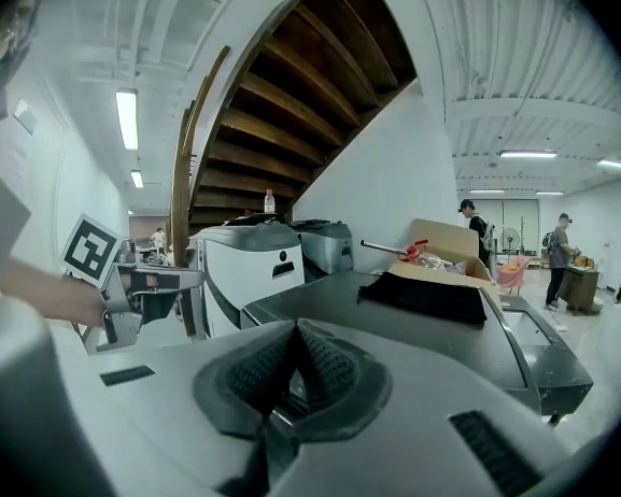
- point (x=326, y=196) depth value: 177 cm
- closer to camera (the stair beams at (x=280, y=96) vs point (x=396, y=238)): The stair beams at (x=280, y=96)
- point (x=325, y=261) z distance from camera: 126 cm
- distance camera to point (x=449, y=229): 108 cm
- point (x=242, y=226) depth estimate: 73 cm
